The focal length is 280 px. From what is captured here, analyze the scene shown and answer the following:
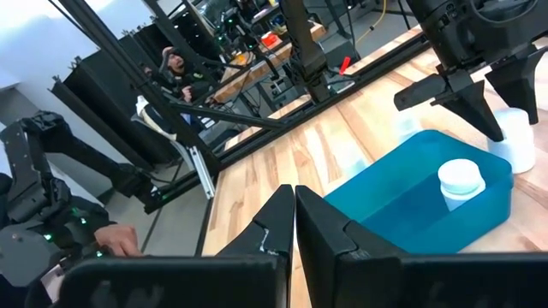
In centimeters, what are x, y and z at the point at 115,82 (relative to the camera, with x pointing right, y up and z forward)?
(-193.3, 86.6, 341.1)

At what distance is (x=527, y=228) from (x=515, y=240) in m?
0.018

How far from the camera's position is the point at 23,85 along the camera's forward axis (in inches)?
143.62

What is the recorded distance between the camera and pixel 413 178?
15.29 inches

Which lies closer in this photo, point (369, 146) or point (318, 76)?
point (369, 146)

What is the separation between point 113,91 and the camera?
3373 millimetres

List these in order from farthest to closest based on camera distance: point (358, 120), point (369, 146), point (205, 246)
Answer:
point (358, 120)
point (205, 246)
point (369, 146)

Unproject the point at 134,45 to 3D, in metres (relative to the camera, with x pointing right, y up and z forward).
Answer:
(-1.730, 1.342, 3.470)

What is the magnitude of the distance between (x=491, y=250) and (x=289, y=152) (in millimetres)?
443

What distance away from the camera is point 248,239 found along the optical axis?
0.064 metres

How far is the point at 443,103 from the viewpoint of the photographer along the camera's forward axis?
1.058ft

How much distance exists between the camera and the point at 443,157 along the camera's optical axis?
1.174 ft

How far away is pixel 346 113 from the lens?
0.660 metres

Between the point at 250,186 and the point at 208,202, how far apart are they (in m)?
0.138

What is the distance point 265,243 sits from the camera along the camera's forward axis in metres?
0.063

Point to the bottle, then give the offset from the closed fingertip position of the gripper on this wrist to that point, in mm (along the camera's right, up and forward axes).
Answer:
[516, 129], offset (248, 43, 182)

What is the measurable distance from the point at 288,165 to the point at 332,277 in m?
0.564

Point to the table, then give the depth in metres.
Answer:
(274, 171), 0.643 metres

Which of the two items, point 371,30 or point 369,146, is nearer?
point 369,146
